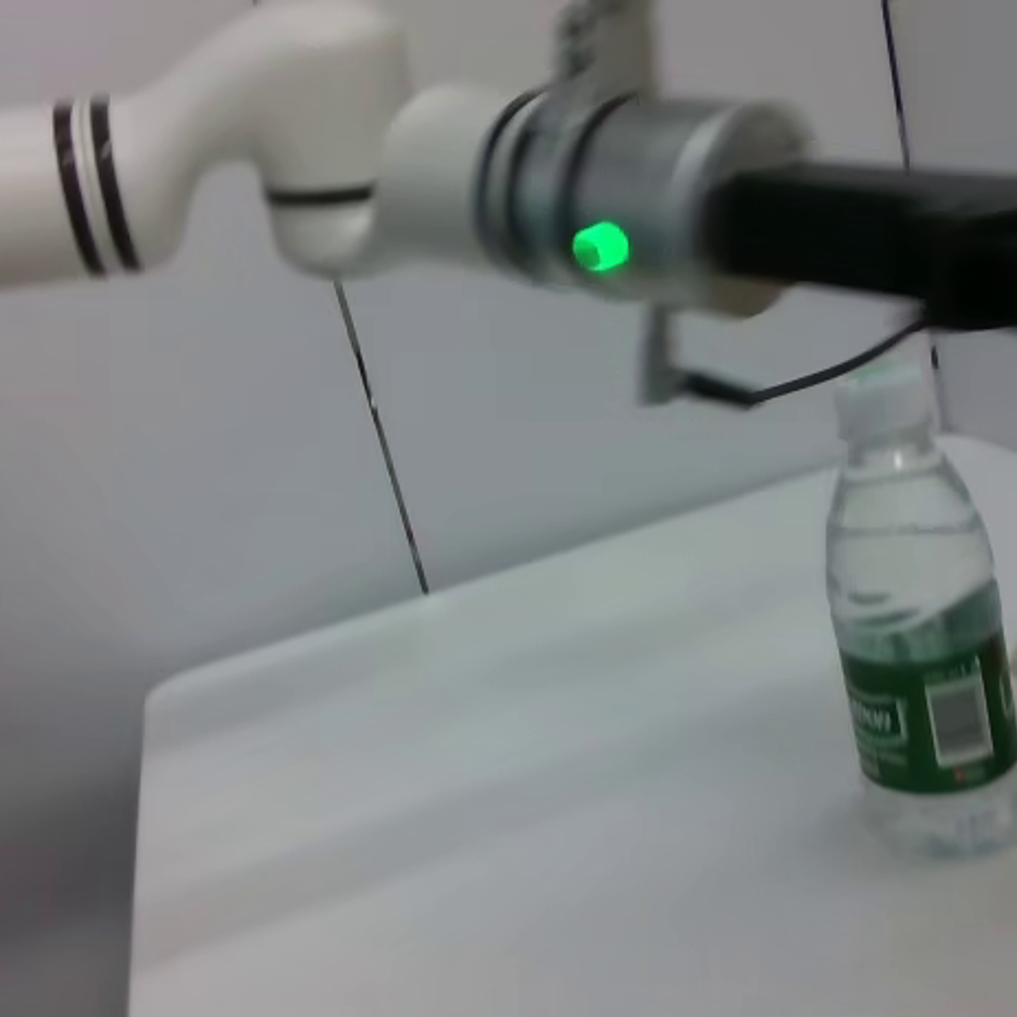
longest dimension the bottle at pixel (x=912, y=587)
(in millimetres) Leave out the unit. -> 180
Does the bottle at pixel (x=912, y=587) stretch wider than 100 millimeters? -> No
